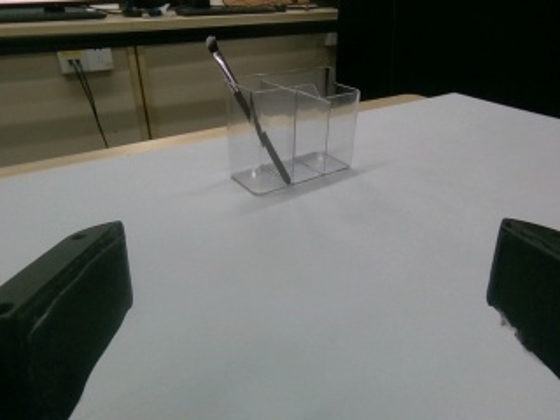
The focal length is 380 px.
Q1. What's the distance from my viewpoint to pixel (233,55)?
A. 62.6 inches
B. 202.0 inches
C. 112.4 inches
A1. A.

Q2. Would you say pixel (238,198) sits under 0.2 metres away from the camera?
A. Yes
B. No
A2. B.

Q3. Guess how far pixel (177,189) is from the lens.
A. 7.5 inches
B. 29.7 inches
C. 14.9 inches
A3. C.

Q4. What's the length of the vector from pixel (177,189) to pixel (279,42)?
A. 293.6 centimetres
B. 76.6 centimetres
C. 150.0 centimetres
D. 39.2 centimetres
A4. C.

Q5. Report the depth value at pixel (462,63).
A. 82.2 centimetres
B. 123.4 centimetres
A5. B.

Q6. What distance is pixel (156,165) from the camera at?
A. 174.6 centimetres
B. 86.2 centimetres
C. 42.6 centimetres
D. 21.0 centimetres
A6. C.

